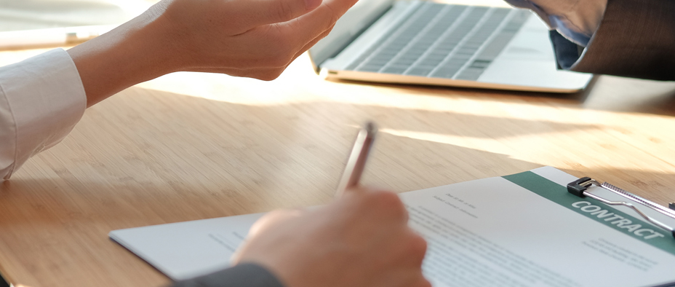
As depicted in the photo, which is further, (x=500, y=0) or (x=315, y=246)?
(x=500, y=0)

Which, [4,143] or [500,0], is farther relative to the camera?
[500,0]

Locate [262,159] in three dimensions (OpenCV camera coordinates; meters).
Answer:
(-0.06, 0.01, 0.80)

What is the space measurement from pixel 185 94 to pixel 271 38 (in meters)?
0.21

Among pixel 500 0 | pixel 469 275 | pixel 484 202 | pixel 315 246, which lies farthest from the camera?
pixel 500 0

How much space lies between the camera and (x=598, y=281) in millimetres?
582

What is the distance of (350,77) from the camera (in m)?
1.03

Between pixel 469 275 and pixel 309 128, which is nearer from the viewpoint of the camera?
pixel 469 275

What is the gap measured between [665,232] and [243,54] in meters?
0.36

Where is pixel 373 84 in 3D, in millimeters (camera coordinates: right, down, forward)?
(38, -62, 1020)

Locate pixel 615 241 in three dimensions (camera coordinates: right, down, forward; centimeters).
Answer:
(18, 6, 64)

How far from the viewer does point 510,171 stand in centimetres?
78

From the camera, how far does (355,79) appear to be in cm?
103

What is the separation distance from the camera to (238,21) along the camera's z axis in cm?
78

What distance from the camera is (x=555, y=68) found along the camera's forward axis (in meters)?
1.06

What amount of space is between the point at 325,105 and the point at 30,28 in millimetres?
451

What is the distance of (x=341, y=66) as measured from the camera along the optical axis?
1.04m

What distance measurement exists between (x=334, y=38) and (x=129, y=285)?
0.58 metres

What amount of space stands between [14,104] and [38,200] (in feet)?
0.26

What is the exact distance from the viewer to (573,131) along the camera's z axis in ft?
2.92

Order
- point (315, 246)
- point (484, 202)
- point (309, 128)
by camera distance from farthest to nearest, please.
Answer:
point (309, 128)
point (484, 202)
point (315, 246)

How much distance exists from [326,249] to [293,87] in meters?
0.53

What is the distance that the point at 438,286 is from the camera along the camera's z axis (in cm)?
58
